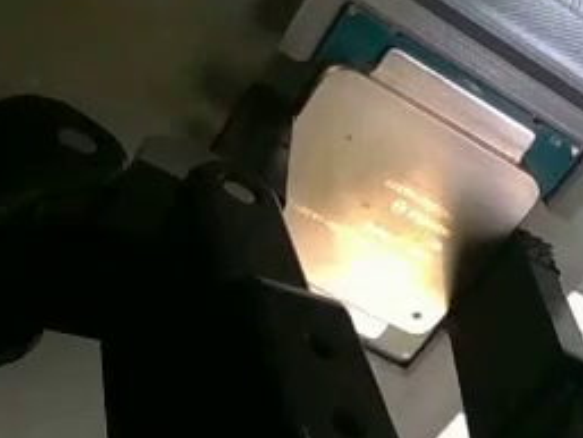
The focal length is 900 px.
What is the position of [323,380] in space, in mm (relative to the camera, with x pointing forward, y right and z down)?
(83, 3, 15)

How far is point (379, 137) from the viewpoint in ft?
0.460

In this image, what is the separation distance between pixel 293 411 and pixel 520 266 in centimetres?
7.5

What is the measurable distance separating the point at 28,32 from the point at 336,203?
59mm

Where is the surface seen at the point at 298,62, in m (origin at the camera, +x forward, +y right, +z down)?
(0.140, 0.001, -0.024)

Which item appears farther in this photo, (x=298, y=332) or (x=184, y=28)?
(x=184, y=28)

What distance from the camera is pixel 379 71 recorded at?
0.454ft

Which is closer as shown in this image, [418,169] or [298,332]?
[298,332]

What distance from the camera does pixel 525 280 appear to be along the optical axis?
13.9cm

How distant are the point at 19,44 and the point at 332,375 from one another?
95 millimetres

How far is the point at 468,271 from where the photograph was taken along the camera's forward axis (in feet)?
0.488

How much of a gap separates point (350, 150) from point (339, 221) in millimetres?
11

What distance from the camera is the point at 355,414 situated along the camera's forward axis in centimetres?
8.1

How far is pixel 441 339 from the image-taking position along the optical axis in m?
0.168

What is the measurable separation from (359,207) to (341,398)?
2.49 inches

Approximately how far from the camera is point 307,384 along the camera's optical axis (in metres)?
0.081

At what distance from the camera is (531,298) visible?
0.136 metres

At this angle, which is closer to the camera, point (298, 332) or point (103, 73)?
point (298, 332)

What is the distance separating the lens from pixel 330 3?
0.136 m

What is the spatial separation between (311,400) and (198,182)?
4.3cm

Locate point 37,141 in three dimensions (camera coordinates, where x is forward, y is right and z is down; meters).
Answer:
(0.107, -0.029, -0.009)
